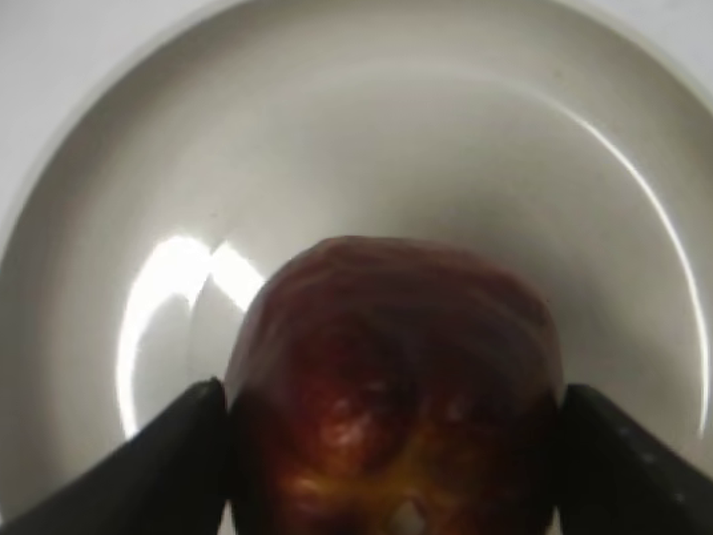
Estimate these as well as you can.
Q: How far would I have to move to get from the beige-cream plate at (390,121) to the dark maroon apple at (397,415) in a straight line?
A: 115mm.
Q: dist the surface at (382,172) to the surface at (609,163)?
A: 66mm.
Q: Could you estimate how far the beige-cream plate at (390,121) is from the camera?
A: 189mm.
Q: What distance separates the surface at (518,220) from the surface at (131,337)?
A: 113mm.
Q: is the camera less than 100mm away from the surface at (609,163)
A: No.
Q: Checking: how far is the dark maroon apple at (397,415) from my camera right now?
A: 93mm.
